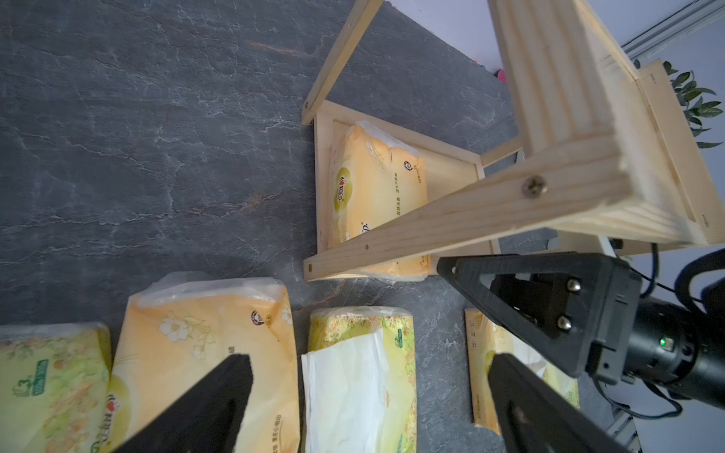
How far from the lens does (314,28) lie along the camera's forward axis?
328mm

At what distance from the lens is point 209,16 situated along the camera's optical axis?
0.257 meters

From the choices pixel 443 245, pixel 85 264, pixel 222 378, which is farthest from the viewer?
pixel 85 264

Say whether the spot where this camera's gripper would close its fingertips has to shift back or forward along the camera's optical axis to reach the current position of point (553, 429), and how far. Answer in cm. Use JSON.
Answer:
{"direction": "back", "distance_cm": 2.9}

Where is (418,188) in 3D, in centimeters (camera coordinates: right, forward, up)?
(5.8, 28.2, 3.7)

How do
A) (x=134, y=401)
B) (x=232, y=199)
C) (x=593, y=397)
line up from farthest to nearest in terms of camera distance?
(x=593, y=397) → (x=232, y=199) → (x=134, y=401)

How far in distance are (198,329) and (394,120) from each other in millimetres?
325

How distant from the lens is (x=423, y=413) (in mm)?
278

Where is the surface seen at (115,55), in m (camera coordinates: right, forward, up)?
(-0.204, 0.206, 0.128)

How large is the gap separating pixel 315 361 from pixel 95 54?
0.923 feet

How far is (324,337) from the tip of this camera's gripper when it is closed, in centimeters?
11.4

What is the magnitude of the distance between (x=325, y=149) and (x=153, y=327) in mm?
194

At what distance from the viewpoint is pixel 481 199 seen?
0.099 meters

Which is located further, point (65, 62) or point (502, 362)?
point (65, 62)

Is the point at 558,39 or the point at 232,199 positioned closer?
the point at 558,39

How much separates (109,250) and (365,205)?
0.191 metres

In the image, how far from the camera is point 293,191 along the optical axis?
259 mm

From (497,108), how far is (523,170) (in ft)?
1.864

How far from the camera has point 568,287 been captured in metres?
0.136

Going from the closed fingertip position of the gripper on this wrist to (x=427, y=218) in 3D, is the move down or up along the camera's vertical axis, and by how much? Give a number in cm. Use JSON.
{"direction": "up", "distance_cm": 5.3}

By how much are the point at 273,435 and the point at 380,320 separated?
0.360ft

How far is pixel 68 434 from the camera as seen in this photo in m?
0.129

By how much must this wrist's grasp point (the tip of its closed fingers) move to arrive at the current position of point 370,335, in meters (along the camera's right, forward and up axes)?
(0.004, 0.111, -0.035)

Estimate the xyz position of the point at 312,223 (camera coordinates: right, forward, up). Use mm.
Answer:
(-54, 262, 0)

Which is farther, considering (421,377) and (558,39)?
(421,377)

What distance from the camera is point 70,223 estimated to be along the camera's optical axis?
17.0 centimetres

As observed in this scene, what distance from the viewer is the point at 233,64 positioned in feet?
0.846
